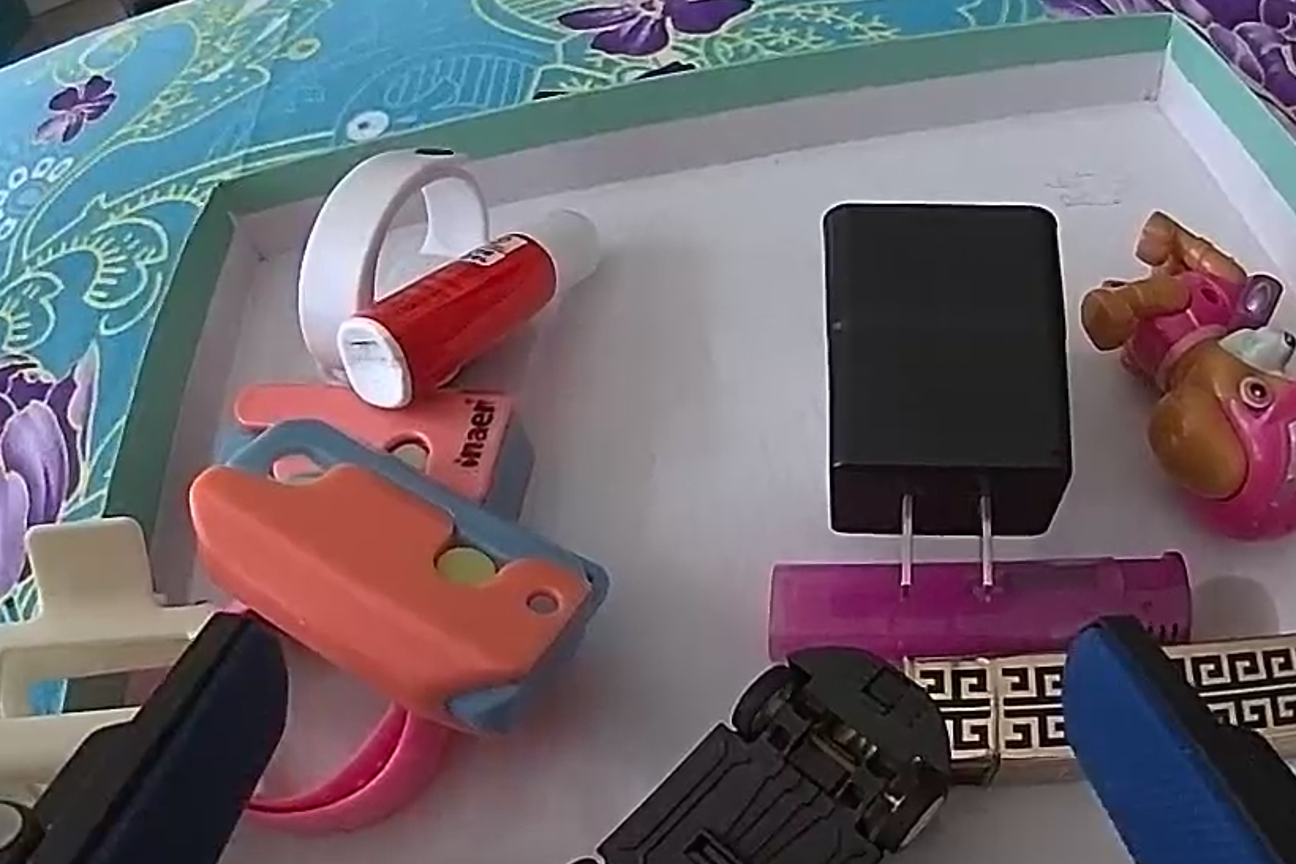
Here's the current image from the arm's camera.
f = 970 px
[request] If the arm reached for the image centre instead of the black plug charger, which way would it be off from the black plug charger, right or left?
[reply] left
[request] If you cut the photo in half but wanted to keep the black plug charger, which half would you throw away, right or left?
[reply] left
